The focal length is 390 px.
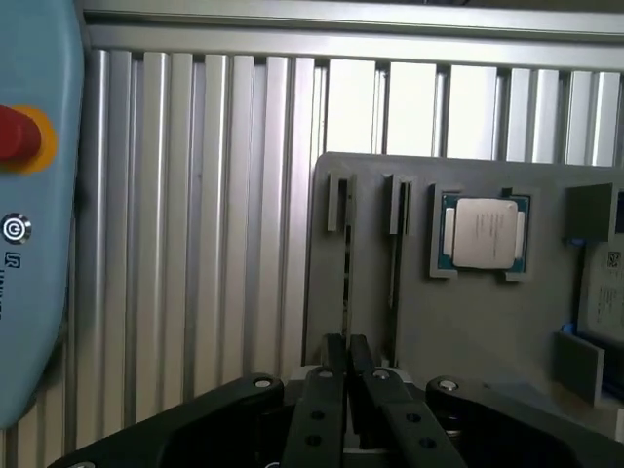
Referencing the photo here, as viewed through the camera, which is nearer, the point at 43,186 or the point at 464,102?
the point at 43,186

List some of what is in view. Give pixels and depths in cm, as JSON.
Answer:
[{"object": "red button", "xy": [19, 137], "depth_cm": 19.2}, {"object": "processor chip", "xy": [484, 232], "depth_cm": 23.0}, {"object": "ram", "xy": [347, 282], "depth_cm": 24.6}, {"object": "grey holder", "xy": [467, 322], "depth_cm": 24.6}]

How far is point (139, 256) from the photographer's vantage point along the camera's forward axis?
253 mm

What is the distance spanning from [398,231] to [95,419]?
235mm

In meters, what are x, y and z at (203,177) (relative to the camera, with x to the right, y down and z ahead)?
(-0.071, -0.040, 0.251)

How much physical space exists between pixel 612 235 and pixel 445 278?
0.091 metres

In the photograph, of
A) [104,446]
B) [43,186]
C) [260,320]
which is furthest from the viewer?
[260,320]

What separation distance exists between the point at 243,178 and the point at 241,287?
71mm

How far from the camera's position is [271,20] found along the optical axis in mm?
245

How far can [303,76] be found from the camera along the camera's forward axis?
248 millimetres

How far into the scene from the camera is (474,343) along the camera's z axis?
246 millimetres

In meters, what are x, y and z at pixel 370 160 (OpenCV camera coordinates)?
(0.038, -0.050, 0.243)

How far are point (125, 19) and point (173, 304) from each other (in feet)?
0.623

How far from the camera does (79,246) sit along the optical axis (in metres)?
0.253

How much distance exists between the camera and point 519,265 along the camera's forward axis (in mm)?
234

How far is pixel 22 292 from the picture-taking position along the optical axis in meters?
0.213

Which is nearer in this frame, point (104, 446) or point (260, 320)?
point (104, 446)

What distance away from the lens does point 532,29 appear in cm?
24.6
